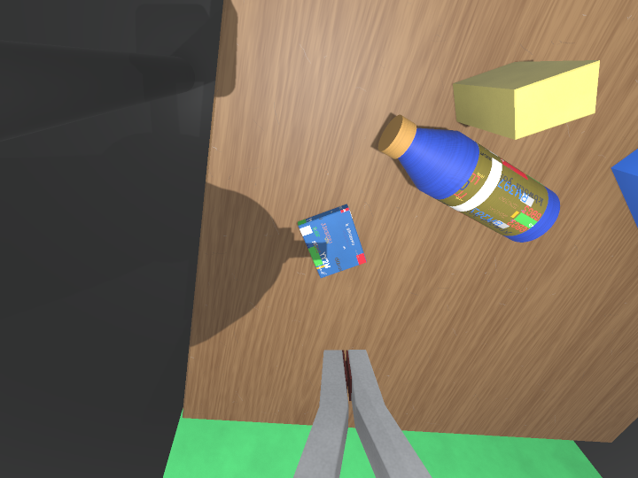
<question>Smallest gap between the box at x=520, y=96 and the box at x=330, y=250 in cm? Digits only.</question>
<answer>12</answer>
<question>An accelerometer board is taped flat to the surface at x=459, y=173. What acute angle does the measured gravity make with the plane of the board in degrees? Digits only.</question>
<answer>89</answer>
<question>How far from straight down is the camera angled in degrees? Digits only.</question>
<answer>28</answer>
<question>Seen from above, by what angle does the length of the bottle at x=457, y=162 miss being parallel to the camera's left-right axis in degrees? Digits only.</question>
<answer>28</answer>
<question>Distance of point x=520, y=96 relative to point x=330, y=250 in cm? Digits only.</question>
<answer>19</answer>
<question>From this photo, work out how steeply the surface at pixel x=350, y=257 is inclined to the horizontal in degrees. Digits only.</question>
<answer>0</answer>
